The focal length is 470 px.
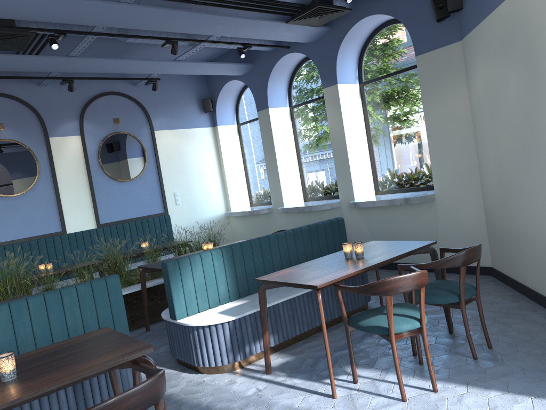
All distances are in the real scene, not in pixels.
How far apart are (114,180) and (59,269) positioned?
215 cm

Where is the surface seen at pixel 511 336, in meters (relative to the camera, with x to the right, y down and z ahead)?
(1.84, 1.02, 3.66)

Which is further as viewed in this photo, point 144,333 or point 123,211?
point 123,211

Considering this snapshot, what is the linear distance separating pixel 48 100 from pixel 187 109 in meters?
2.47

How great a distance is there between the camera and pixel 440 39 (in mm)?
5464

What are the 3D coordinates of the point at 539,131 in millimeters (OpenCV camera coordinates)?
(2133, -592, 3787)

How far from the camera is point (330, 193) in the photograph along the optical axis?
7885 mm

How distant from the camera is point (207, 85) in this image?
9.28 meters

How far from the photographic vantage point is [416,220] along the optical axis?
6106 millimetres

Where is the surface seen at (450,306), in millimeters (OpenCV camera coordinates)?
(1290, 739, 3441)

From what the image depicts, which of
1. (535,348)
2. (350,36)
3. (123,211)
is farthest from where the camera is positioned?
(123,211)

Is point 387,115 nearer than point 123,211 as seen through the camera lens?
Yes

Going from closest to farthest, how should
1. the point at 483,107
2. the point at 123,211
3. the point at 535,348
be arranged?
the point at 535,348 < the point at 483,107 < the point at 123,211

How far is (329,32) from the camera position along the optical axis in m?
6.72

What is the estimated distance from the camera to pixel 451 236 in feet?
18.9

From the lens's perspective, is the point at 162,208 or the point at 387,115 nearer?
the point at 387,115

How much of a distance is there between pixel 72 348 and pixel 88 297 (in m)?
0.99

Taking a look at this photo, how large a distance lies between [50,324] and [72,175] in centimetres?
474

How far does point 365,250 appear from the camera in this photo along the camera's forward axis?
162 inches

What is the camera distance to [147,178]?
8385 mm

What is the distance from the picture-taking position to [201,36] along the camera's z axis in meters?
6.68

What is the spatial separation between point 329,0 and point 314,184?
3.11 m

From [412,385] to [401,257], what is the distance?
1122mm
